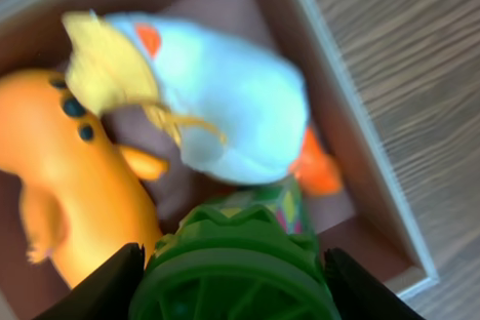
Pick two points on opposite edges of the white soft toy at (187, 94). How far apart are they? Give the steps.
Physical span: about 13.8 cm
Edge pixels: (72, 56), (313, 136)
Span in pixels = sqrt((313 - 72)^2 + (136 - 56)^2) = 254 px
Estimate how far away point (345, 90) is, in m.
0.14
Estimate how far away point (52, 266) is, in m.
0.20
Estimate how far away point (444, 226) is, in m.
0.24
